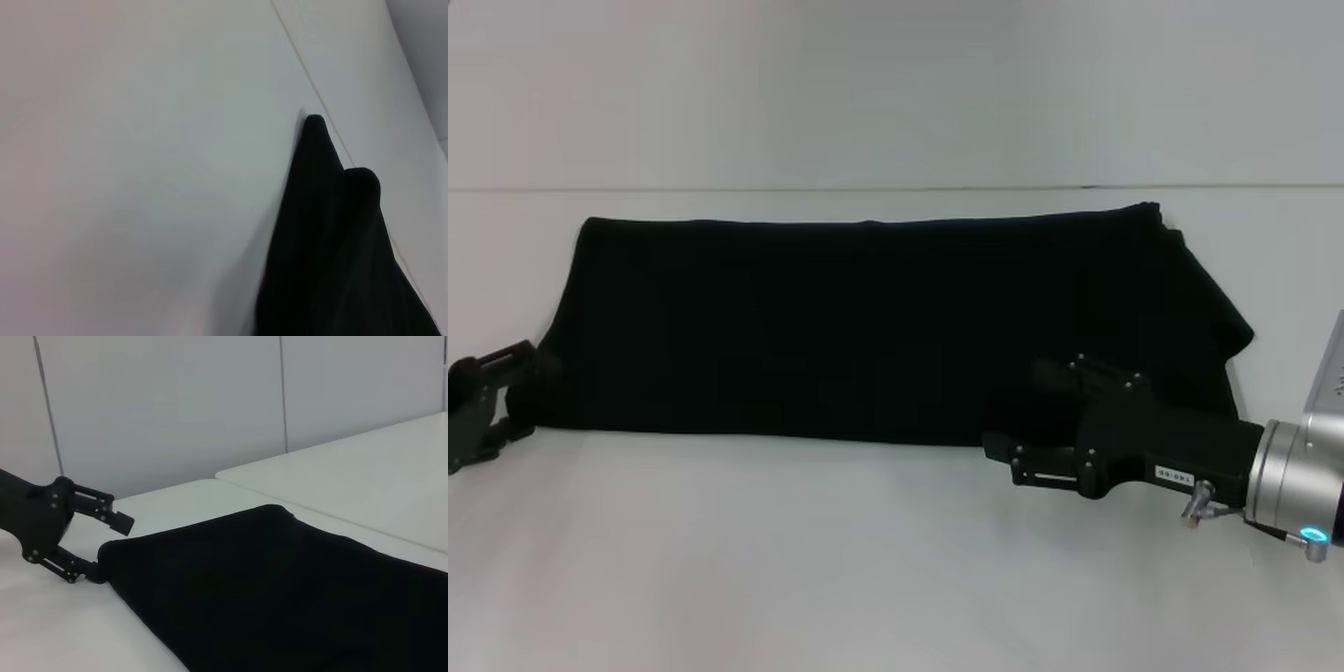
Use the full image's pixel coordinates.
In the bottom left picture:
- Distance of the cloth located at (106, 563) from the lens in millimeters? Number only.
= 530
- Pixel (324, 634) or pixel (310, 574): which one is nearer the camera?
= pixel (324, 634)
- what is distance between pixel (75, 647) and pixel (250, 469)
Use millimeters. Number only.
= 515
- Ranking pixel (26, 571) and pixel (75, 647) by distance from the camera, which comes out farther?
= pixel (26, 571)
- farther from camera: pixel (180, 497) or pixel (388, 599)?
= pixel (180, 497)
